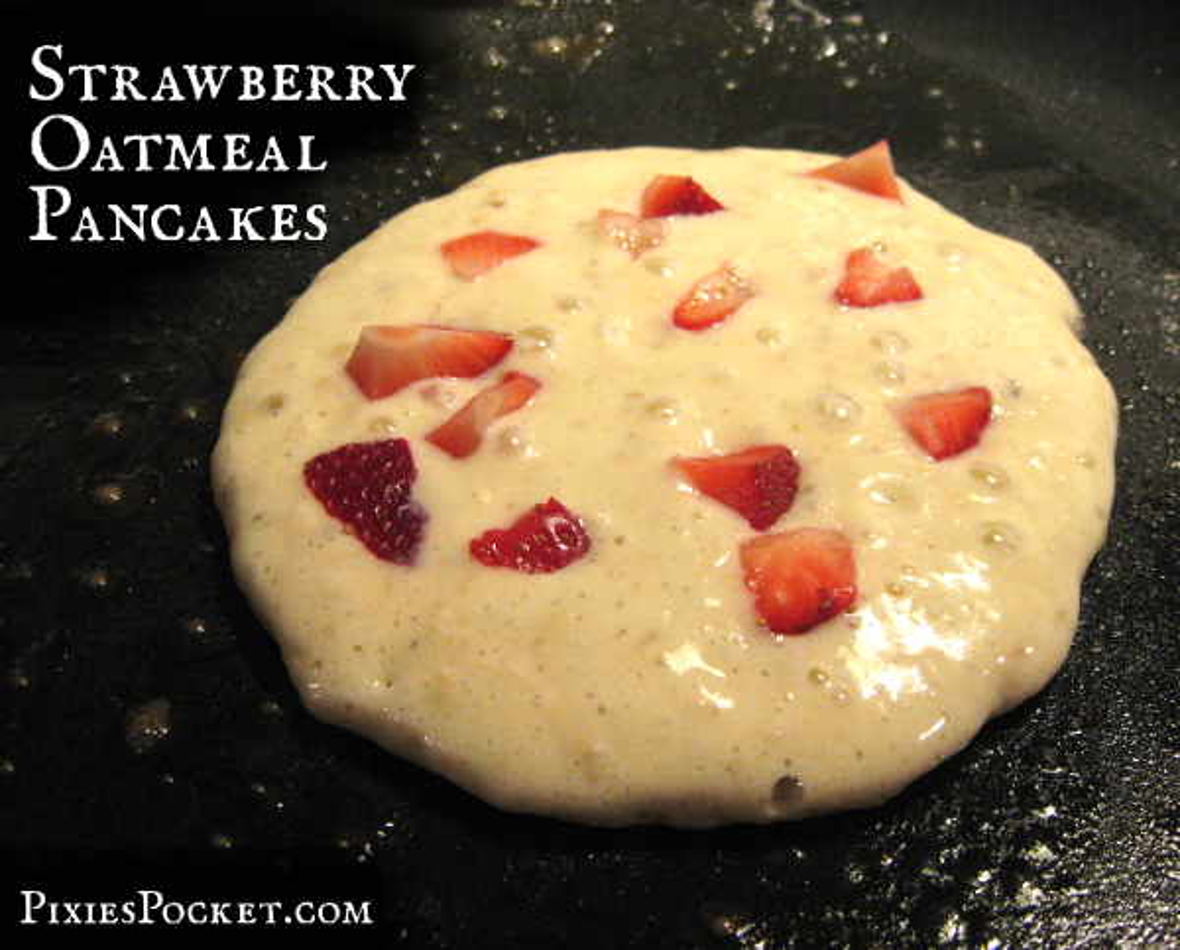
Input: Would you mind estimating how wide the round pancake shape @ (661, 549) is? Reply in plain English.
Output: Maybe 12.1cm.
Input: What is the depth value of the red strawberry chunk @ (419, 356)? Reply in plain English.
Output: 28.3cm or so.
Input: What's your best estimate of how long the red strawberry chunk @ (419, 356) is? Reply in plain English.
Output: It's about 2.4cm long.
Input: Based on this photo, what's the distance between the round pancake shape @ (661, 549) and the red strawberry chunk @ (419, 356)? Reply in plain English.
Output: Looks like 4.8cm.
